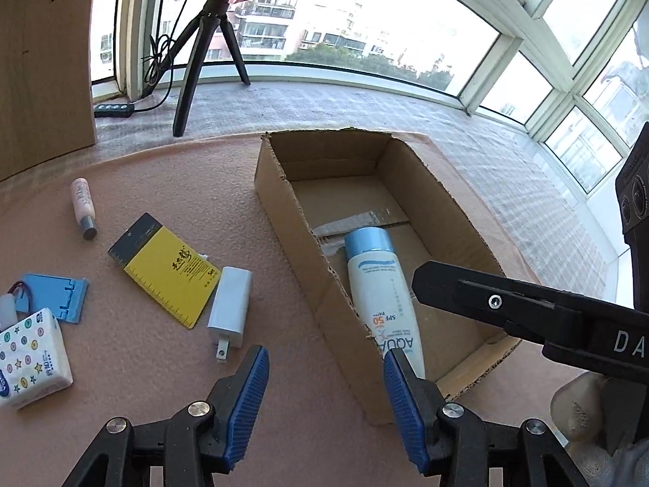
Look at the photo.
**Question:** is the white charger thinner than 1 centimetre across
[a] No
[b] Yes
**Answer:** [a]

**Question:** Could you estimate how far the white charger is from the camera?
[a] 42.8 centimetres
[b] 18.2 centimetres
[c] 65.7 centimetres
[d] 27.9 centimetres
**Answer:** [b]

